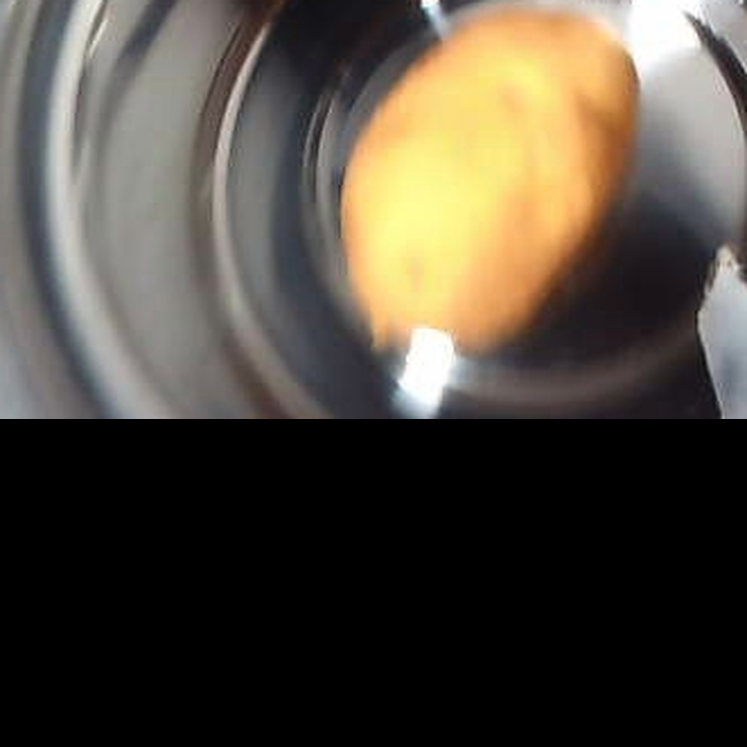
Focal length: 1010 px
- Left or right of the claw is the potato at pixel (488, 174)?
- Right
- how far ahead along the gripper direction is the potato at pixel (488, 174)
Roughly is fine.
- 96 millimeters
